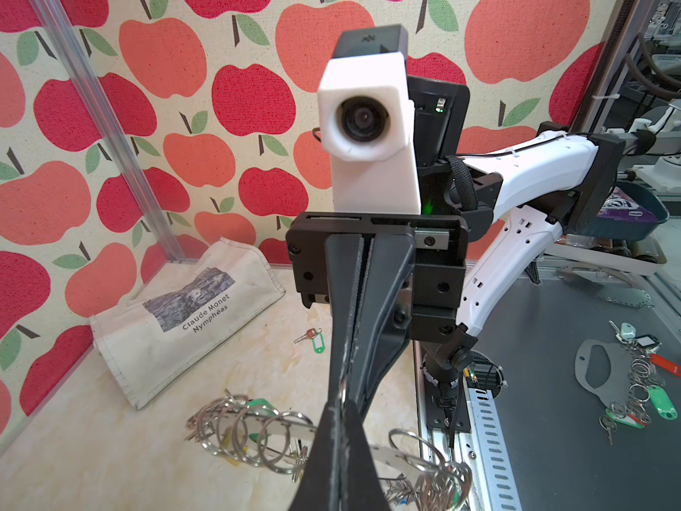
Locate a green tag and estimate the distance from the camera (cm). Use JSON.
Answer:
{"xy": [319, 347], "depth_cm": 60.6}

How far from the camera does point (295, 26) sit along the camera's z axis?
1.694ft

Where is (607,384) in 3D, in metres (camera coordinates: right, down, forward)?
(0.469, 0.211, 0.509)

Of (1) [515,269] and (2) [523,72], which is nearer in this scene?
(1) [515,269]

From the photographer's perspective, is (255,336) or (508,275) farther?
(255,336)

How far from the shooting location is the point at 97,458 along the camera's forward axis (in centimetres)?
47.9

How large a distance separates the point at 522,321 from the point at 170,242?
96.4 cm

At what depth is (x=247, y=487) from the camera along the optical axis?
17.24 inches

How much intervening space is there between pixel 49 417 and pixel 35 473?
92 millimetres

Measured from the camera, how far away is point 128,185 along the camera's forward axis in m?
0.755

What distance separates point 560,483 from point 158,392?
0.678 metres

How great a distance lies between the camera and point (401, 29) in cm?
11.3

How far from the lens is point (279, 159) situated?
67.8 cm

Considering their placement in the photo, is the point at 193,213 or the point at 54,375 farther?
the point at 193,213

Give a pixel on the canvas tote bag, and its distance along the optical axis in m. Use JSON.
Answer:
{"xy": [184, 326], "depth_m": 0.582}

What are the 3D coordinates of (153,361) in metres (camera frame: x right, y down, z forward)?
(-0.355, 0.188, 0.545)

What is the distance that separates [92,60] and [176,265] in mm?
485

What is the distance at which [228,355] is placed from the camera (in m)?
0.604

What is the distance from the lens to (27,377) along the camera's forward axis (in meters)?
0.560
